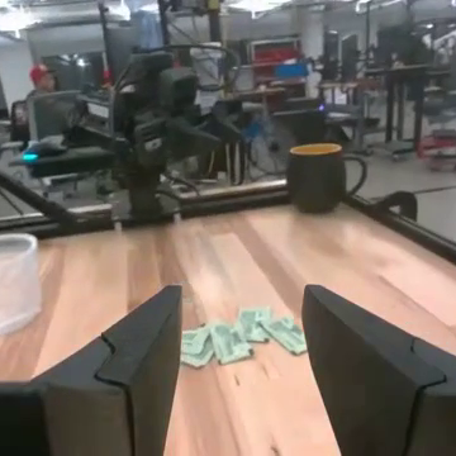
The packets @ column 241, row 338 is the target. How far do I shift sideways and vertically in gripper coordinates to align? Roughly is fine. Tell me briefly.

It's 0.02 m right and 0.19 m down.

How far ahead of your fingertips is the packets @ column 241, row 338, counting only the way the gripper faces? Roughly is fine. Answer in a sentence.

The fingertips would come level with the packets @ column 241, row 338 after a forward move of 0.25 m.

